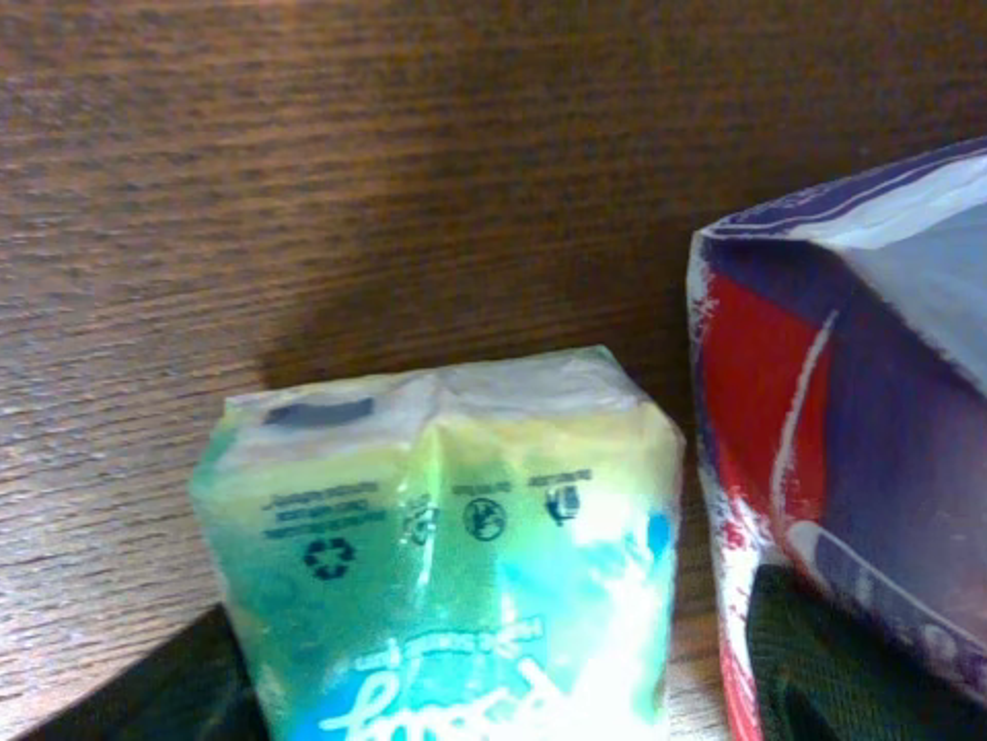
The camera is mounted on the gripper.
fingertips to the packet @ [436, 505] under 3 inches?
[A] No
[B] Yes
[B]
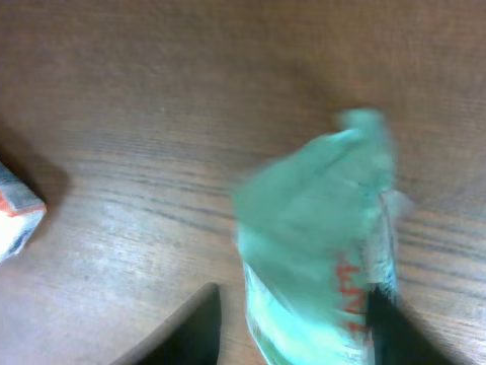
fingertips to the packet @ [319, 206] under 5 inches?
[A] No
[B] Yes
[B]
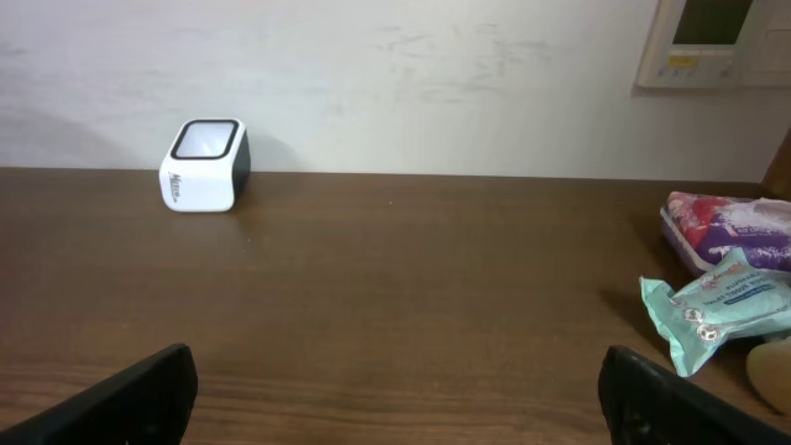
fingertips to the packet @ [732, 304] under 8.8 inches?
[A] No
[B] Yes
[A]
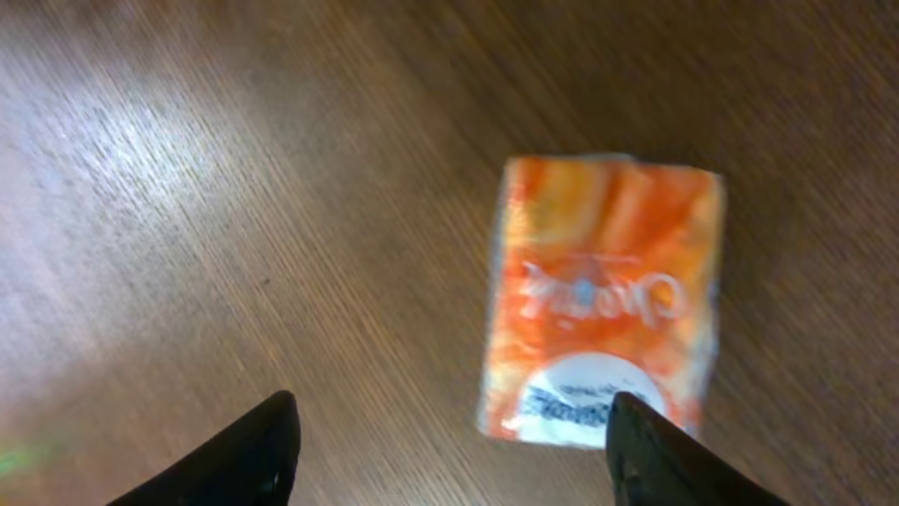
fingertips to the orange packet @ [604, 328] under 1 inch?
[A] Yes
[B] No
[B]
